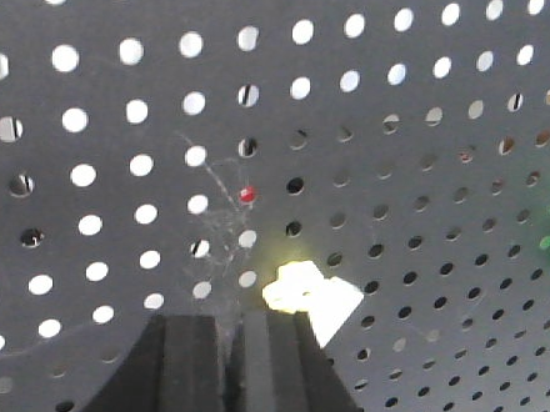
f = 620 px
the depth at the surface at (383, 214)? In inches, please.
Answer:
8.2in.
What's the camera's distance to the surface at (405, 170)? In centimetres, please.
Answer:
20.3cm.
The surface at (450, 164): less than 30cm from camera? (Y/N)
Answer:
Y.
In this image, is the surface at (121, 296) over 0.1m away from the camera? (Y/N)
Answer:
Y.
